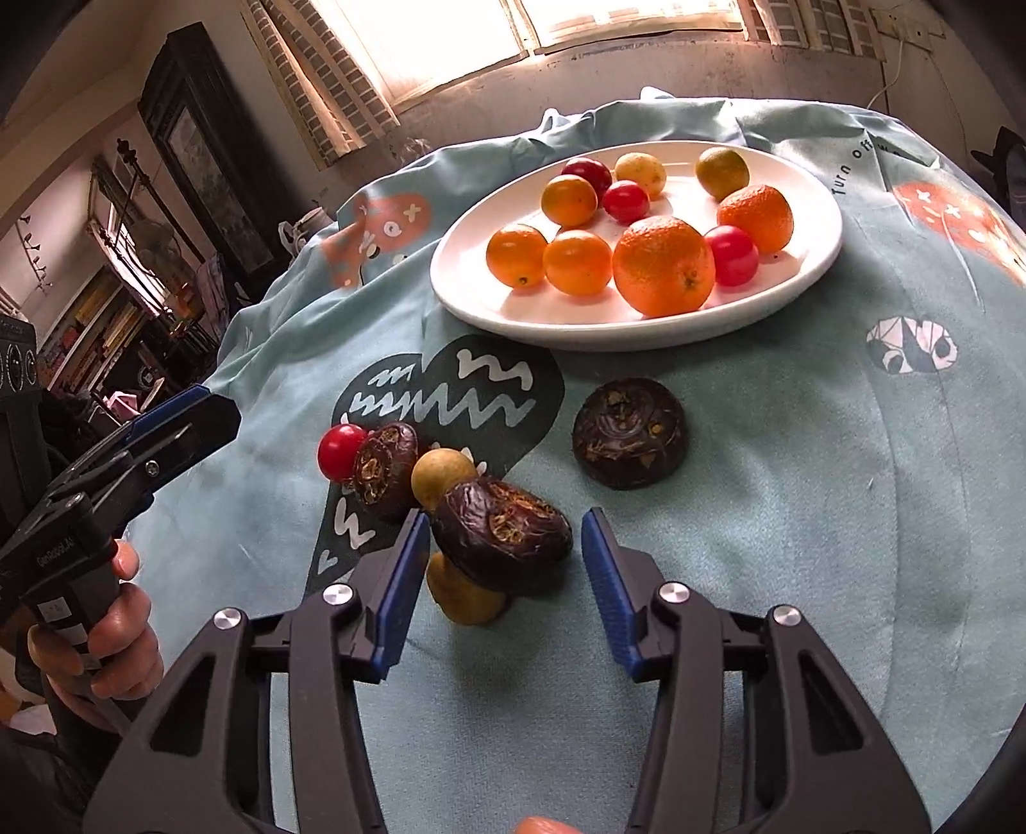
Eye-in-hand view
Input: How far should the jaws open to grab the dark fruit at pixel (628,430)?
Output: Around 4.0 cm
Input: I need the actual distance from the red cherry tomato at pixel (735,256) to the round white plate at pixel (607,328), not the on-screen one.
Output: Around 8.0 cm
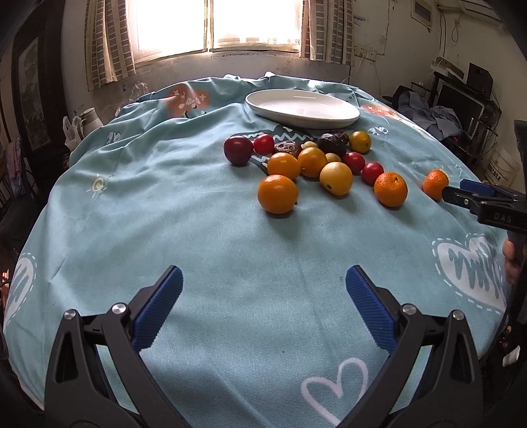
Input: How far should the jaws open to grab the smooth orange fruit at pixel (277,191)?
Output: Around 3.8 cm
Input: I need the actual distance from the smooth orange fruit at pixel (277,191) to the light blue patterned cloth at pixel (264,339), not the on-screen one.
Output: Around 12.5 cm
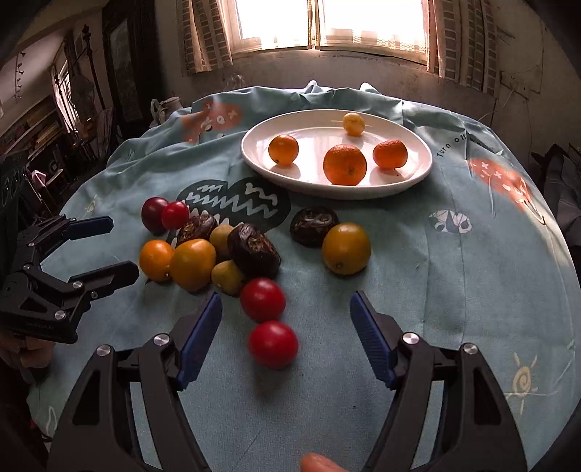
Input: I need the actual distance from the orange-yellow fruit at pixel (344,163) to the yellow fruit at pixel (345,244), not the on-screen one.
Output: Around 9.2 cm
